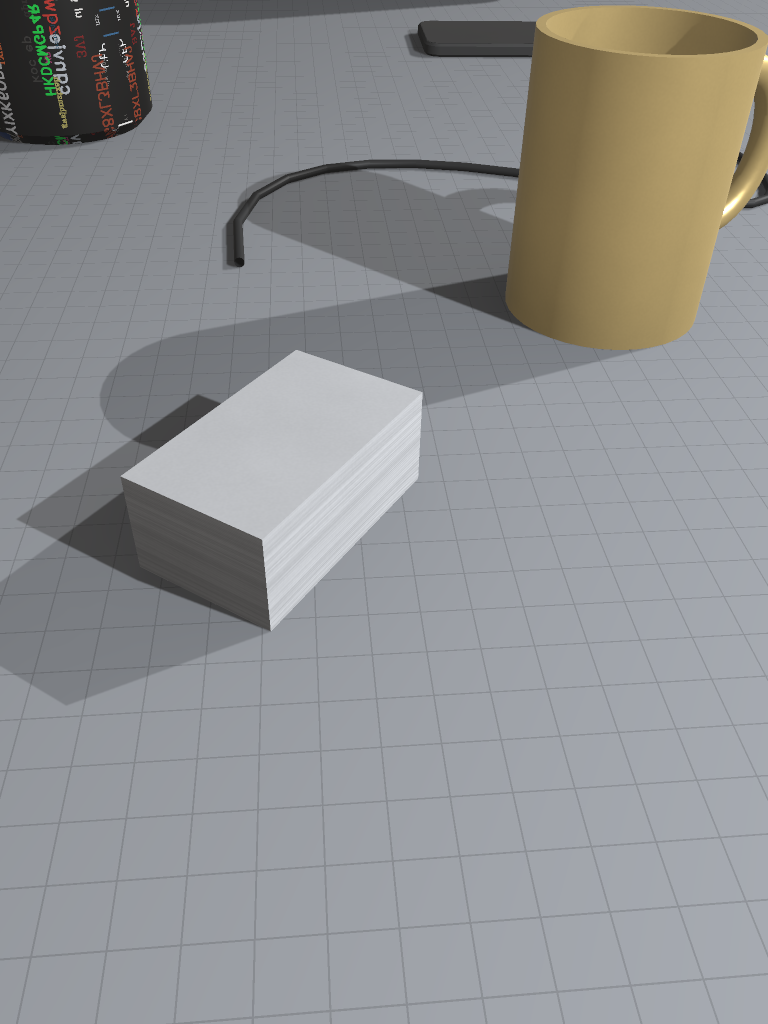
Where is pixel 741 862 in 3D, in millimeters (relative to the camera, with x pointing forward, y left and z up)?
(160, -64, -63)

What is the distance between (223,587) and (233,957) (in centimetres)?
7.9

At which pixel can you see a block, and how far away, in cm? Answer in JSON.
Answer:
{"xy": [274, 485], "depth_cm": 19.6}

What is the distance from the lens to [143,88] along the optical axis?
0.460 metres

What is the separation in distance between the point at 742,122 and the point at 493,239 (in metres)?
0.119

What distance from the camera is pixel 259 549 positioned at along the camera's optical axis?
185 millimetres

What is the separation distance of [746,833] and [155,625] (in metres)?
0.128

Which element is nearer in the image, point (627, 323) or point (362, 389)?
point (362, 389)

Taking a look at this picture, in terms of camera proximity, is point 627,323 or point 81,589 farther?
point 627,323

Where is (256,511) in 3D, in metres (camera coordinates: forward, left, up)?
(0.189, 0.027, 0.000)

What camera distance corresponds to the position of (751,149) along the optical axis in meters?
0.320

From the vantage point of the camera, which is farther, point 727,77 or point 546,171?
point 546,171

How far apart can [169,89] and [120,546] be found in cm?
40.3

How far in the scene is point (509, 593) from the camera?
0.691 ft

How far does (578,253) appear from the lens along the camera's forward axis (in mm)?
283

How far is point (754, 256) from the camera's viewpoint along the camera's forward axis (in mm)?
359

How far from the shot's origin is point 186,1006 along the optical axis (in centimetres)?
14.0

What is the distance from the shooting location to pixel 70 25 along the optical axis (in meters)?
0.413
